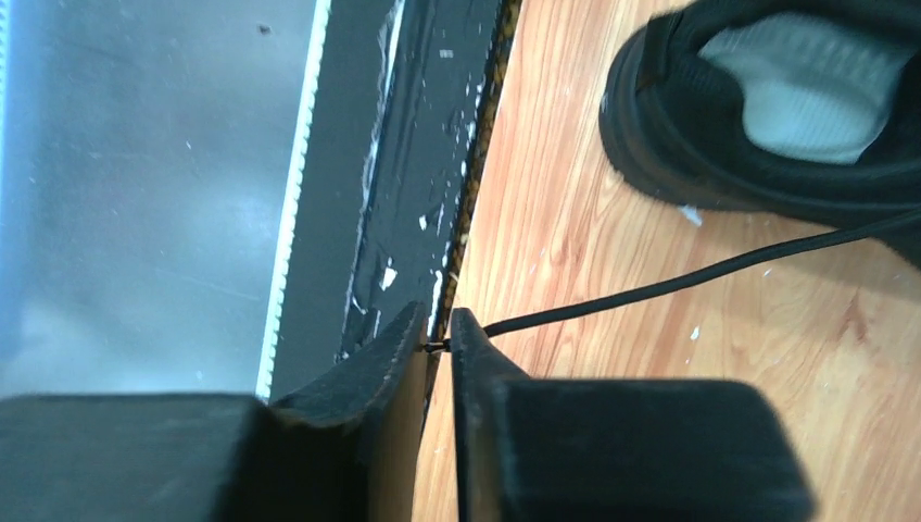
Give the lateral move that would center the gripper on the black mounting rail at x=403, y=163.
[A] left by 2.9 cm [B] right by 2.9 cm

[A] left by 2.9 cm

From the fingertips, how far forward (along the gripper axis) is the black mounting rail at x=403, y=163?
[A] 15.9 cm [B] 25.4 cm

[A] 15.9 cm

